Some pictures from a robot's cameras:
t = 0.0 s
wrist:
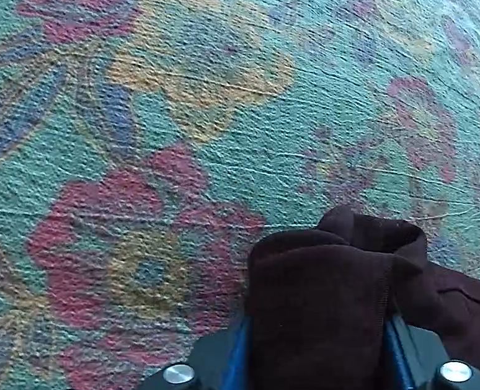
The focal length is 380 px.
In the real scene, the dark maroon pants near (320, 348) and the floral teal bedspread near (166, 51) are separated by 10.5 cm, point to point.
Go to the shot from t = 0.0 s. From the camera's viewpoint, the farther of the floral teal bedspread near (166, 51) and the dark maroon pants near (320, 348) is the floral teal bedspread.
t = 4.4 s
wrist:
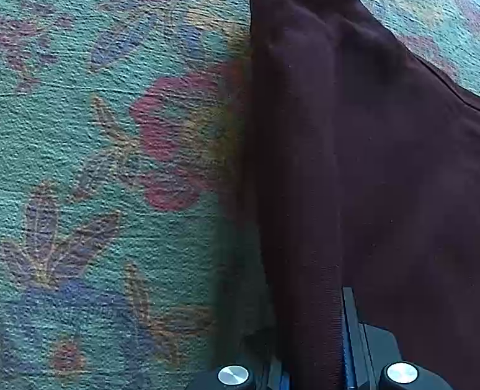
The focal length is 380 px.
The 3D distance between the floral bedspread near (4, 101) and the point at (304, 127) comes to 11.1 cm.
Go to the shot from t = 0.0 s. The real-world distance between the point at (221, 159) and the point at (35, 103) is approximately 6.1 cm.
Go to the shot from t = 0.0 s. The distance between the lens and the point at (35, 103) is 9.5 cm.
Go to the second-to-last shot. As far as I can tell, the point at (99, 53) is 11.1 cm from the camera.
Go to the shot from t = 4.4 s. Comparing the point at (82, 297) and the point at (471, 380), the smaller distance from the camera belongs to the point at (82, 297).
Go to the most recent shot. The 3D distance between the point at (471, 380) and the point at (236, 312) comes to 11.1 cm.
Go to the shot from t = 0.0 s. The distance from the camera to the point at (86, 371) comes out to 8.0 cm.
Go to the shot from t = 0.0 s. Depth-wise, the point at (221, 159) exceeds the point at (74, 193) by 2.8 cm.
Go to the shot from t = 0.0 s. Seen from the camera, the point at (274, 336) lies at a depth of 9.6 cm.
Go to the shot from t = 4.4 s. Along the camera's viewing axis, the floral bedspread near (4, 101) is 12.1 cm out.
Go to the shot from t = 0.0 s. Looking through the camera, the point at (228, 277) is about 10.8 cm away.
